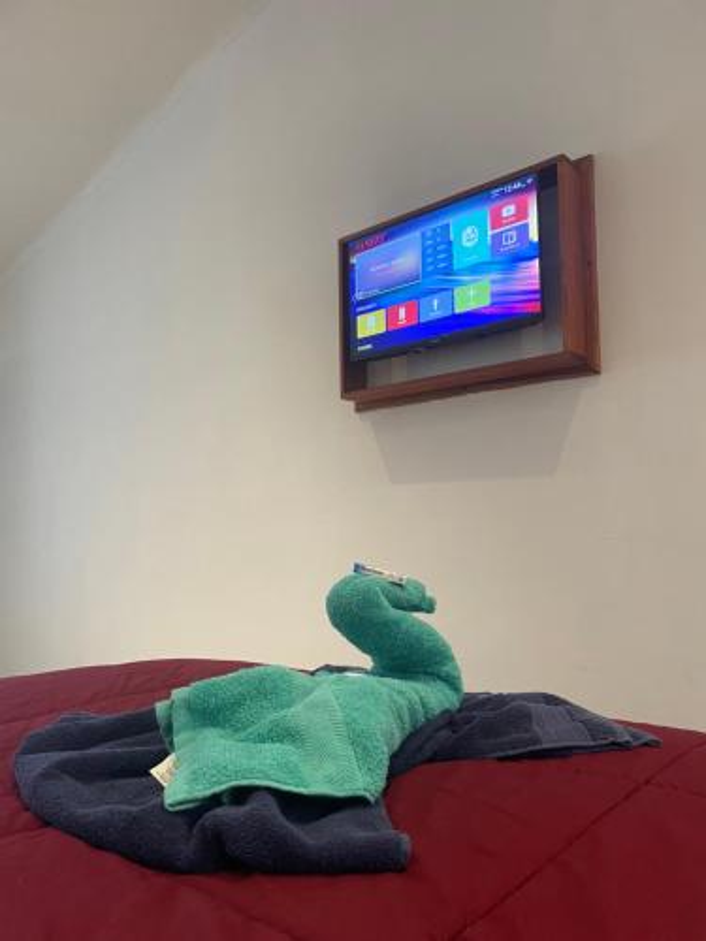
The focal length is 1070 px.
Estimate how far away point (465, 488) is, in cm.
298.9
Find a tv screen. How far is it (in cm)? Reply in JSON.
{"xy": [445, 271], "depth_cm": 295.5}
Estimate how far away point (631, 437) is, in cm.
261.9
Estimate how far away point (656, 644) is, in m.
2.554
